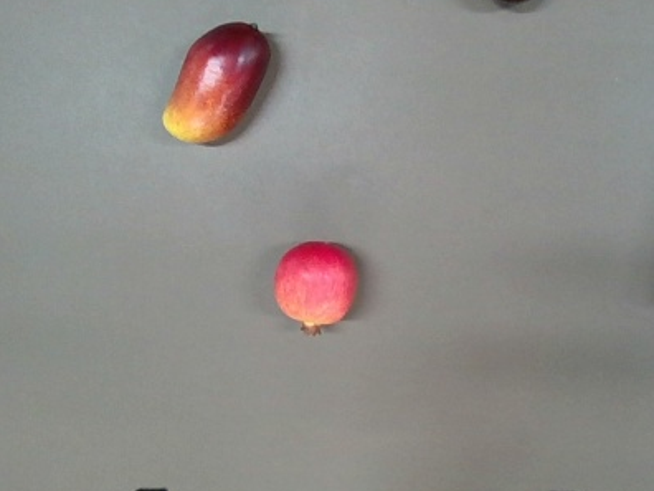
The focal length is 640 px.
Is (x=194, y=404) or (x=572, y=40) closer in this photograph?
(x=572, y=40)

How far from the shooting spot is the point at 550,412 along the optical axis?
626 millimetres

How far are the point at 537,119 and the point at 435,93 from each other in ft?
0.327

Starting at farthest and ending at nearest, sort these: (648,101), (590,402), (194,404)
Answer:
1. (194,404)
2. (590,402)
3. (648,101)

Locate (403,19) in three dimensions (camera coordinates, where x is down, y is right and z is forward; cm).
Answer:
(-20.9, 7.2, 60.1)

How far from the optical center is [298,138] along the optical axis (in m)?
0.629

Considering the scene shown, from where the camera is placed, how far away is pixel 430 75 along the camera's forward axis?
1.979 ft

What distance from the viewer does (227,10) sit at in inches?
24.57

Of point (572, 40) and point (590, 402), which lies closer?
point (572, 40)

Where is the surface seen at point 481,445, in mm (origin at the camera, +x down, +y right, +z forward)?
(207, 160, 641)

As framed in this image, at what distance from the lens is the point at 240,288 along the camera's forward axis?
0.656m

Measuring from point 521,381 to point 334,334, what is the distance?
0.640 ft

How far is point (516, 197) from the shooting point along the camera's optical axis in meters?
0.605

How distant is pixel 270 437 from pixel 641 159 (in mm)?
465

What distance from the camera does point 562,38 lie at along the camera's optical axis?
58.2 centimetres

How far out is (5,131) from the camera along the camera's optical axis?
670 mm

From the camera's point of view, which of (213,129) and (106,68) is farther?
(106,68)

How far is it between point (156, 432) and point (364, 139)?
0.376 meters

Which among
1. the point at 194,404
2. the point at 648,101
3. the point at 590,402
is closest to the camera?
the point at 648,101

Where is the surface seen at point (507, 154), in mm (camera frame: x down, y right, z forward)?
(-87, 172, 601)

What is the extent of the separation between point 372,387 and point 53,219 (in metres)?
0.362

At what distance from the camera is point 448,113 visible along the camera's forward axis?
1.984 feet

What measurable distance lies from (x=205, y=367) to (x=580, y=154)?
0.431 meters
